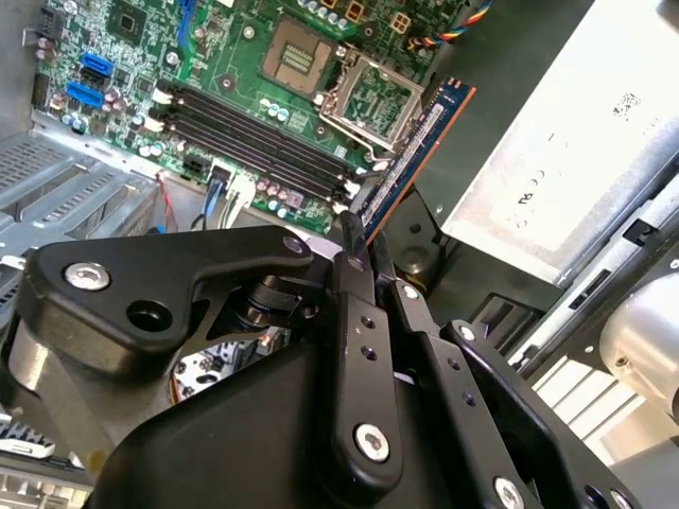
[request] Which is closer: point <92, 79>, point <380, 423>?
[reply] point <380, 423>
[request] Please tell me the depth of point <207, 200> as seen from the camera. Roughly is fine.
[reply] 12 inches
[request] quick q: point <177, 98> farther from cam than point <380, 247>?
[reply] yes
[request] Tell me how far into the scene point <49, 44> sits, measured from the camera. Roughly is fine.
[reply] 11 inches
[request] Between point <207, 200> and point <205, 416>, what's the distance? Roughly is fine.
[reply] 11 inches
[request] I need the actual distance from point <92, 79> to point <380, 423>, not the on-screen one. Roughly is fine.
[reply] 13 inches
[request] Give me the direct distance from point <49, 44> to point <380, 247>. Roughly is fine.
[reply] 11 inches
